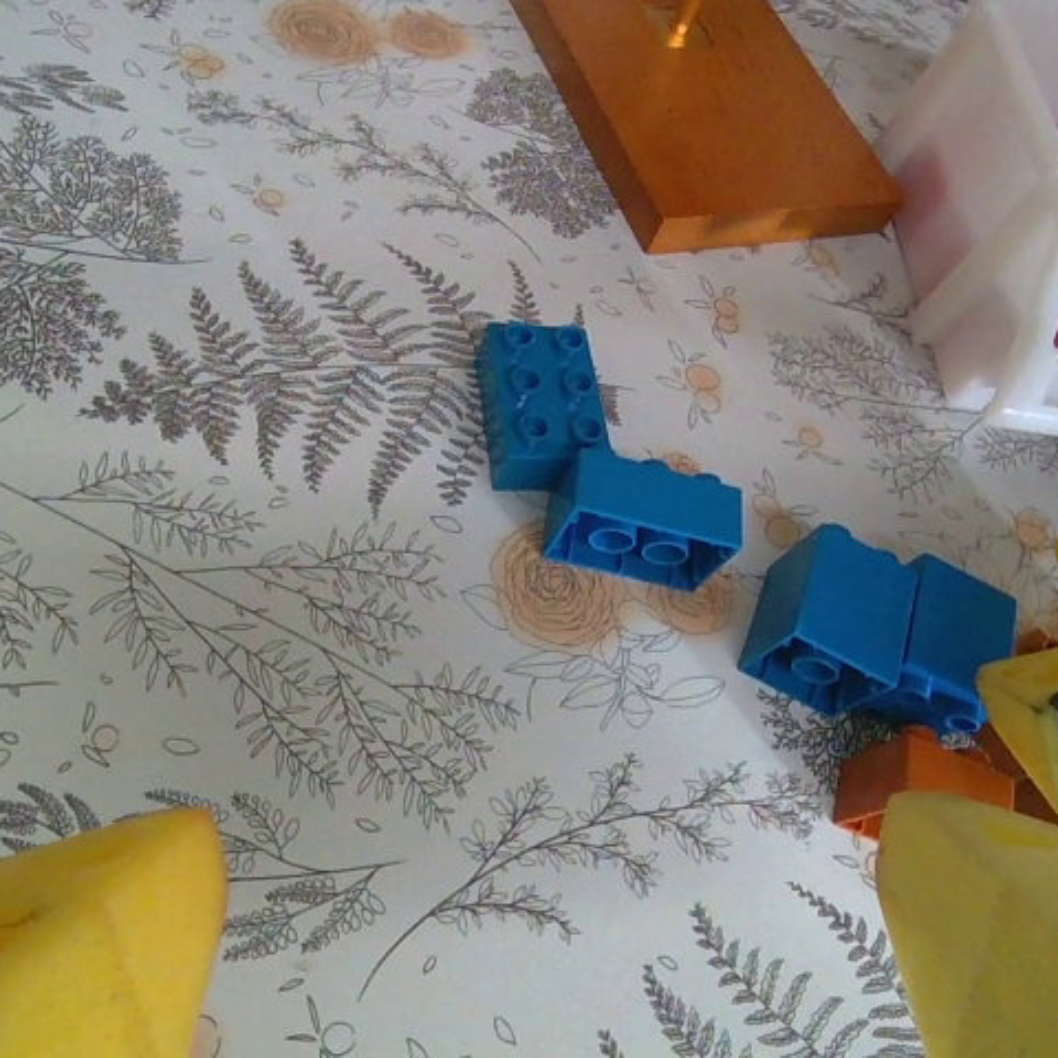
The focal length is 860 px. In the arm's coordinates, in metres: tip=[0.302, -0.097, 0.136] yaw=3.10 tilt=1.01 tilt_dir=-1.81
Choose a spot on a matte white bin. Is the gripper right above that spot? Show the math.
Matte white bin: pixel (1001, 219)
Spot straight below the gripper: (397, 940)
Offset right in the image ≈ 0.189 m
Offset up in the image ≈ 0.226 m
Image right, in the arm's axes = (cos(yaw), sin(yaw)) = (cos(3.10), sin(3.10)) = (-0.999, 0.042)
Image up, in the arm's axes = (-sin(yaw), cos(yaw)) = (-0.042, -0.999)
Move = offset right × image right + offset up × image up = 0.189 × (-0.999, 0.042) + 0.226 × (-0.042, -0.999) = (-0.198, -0.218) m
New position = tip + move = (0.302, -0.097) + (-0.198, -0.218) = (0.104, -0.315) m
Length of the move = √((-0.198)² + (-0.218)²) = 0.294 m
Lined up (within 0.02 m)? 0.294 ≥ 0.02, so no
